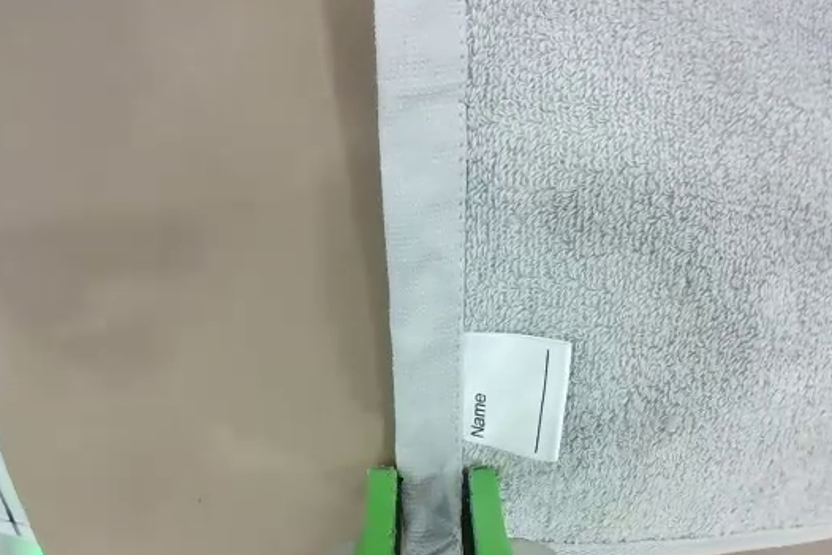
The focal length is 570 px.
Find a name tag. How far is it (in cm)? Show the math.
Position in the image: (516, 397)
Edges: (463, 388), (565, 402)
Span in the image = √((565 − 463)² + (402 − 388)²) = 103 px
Real span ≈ 2.6 cm
Depth = focal length × real span ÷ span in the image = 570 × 2.6 ÷ 103 = 14.4 cm
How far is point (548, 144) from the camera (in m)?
0.119
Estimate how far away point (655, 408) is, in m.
0.141
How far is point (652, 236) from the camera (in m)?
0.124
